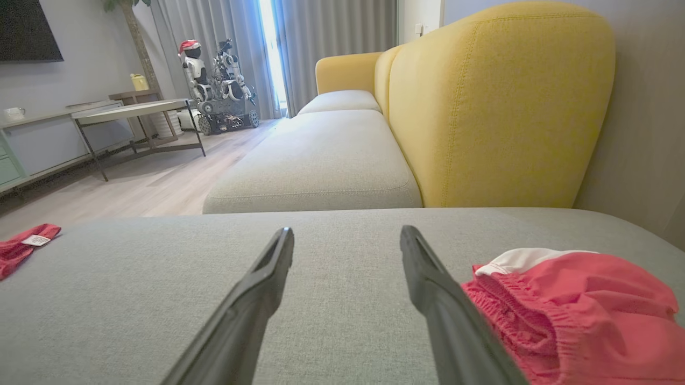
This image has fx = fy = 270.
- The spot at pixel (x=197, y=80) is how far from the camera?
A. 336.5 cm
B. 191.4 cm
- A.
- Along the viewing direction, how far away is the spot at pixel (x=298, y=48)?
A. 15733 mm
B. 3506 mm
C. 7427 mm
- B.
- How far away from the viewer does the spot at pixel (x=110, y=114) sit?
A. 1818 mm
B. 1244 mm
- A.
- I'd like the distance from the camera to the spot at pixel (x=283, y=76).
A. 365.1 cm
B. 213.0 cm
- A.
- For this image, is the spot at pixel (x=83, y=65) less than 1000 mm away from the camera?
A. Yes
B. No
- B.
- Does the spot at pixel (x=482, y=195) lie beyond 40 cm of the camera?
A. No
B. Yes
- B.
